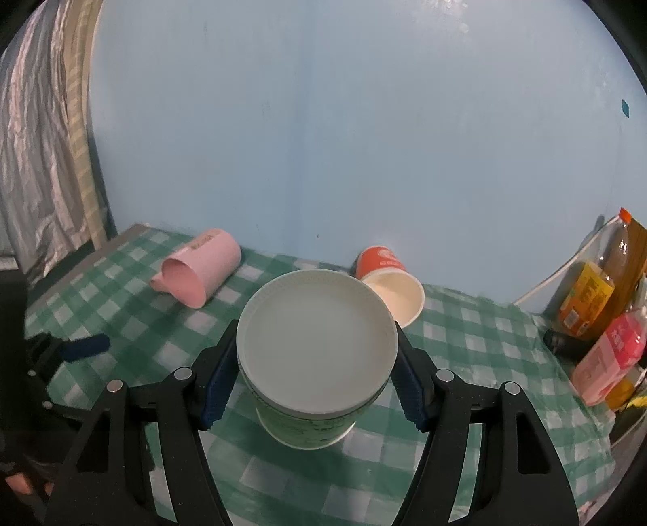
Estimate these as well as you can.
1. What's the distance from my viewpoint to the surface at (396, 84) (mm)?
The surface at (396, 84) sits about 232 mm away.
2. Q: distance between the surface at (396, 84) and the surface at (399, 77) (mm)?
About 10 mm apart.
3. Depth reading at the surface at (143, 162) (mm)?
Roughly 370 mm from the viewpoint.
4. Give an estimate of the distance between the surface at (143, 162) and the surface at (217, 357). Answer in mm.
I get 470 mm.
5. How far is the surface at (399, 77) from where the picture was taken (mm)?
About 226 mm from the camera.
